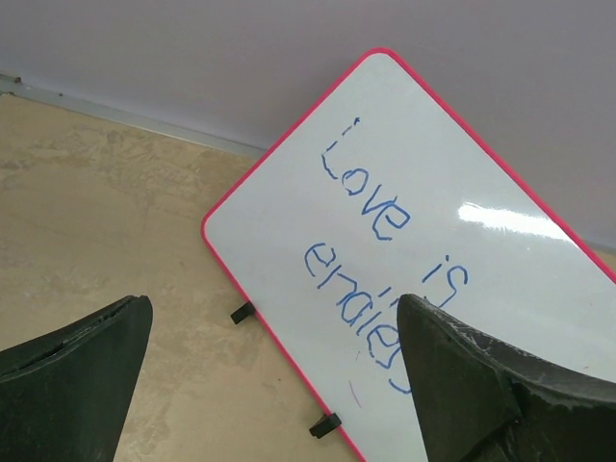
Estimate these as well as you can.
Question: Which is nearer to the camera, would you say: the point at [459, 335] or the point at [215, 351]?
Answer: the point at [459, 335]

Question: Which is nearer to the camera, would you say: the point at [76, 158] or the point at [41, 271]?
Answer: the point at [41, 271]

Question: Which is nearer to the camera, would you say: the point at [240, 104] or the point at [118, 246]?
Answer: the point at [118, 246]

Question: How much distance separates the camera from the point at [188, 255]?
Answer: 50.5 cm

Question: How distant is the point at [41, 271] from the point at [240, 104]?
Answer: 31.8 cm

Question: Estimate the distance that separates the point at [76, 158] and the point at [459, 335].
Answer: 54.9 cm

